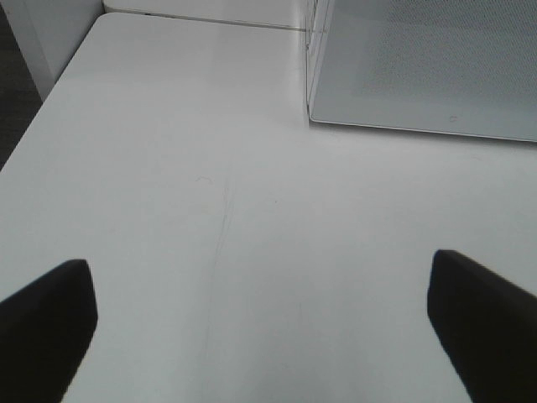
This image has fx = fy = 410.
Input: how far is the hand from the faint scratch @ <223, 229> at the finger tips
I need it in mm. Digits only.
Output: 311
